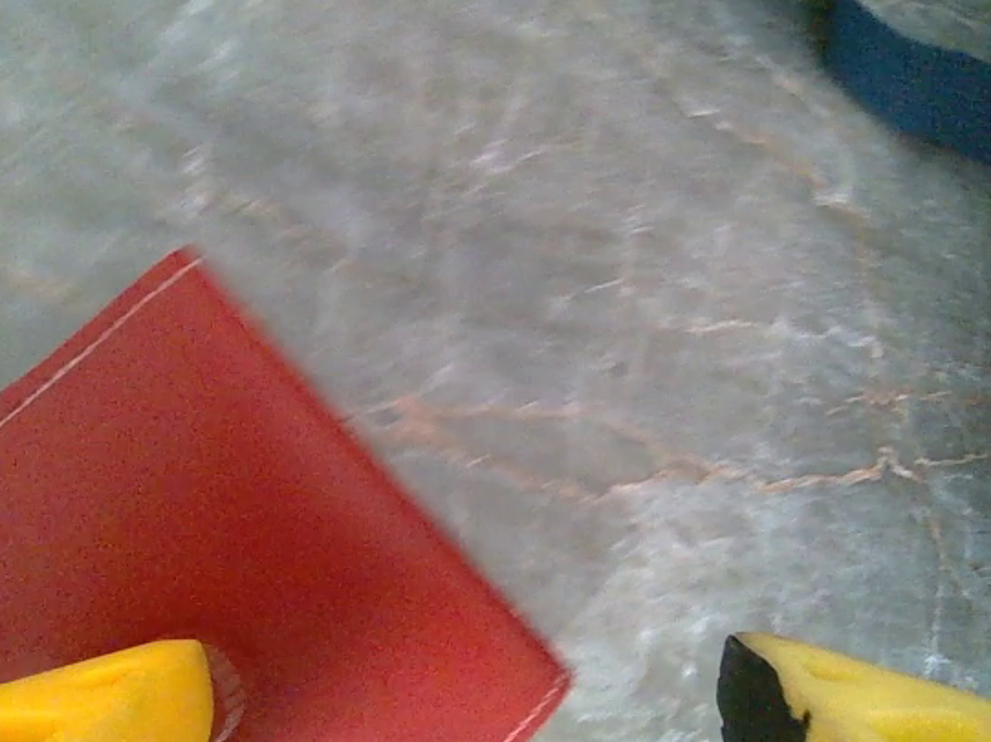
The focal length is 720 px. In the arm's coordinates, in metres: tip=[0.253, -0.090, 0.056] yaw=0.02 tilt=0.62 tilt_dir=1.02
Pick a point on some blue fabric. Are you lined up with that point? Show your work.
Blue fabric: at (938, 94)
Spot straight below the gripper: (388, 614)
Offset right in the image: about 0.145 m
Offset up in the image: about 0.118 m
Image right, in the arm's axes = (cos(yaw), sin(yaw)) = (cos(0.02), sin(0.02)) = (1.000, 0.020)
Image up, in the arm's axes = (-sin(yaw), cos(yaw)) = (-0.020, 1.000)
Move = offset right * image right + offset up * image up = 0.145 * (1.000, 0.020) + 0.118 * (-0.020, 1.000) = (0.143, 0.121) m
Goal = tip + move = (0.253, -0.090) + (0.143, 0.121) = (0.396, 0.031) m
Distance to move = sqrt(0.143^2 + 0.121^2) = 0.187 m
Lined up (within 0.02 m)? 0.187 >= 0.02, so no
